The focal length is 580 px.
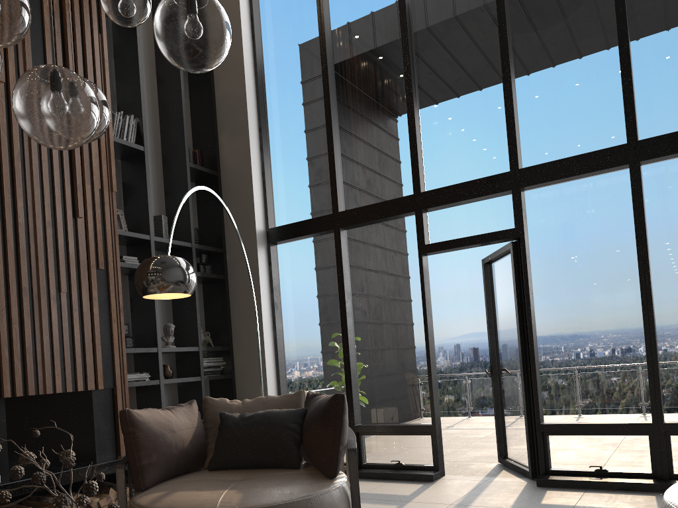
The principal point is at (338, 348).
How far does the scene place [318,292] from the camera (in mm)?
5822

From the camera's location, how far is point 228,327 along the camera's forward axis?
6052mm

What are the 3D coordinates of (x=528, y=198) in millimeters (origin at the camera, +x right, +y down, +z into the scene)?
(1547, -1226, 4725)

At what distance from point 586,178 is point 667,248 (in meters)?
0.80

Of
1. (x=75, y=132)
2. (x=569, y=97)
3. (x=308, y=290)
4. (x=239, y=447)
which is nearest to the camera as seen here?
(x=75, y=132)

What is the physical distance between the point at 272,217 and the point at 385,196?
131cm

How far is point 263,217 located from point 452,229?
203 cm

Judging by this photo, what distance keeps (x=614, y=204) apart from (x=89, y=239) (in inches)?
159

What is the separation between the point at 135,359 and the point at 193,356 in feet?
1.83

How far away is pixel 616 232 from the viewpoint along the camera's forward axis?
439cm

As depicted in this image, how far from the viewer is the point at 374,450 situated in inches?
216

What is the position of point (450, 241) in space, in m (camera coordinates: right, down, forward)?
(0.96, -0.92, 4.97)

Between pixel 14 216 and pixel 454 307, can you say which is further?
pixel 454 307

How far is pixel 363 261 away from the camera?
5.55 m

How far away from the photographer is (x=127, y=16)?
1.95m

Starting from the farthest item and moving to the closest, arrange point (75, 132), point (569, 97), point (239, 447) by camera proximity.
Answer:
point (569, 97) → point (239, 447) → point (75, 132)

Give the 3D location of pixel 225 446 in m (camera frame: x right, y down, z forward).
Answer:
(-0.76, 0.66, 3.86)

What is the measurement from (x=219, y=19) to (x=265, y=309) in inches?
166

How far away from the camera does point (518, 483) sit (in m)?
4.63

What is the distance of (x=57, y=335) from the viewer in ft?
14.0

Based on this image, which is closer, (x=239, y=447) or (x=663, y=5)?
(x=239, y=447)

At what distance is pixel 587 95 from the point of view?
14.7 ft
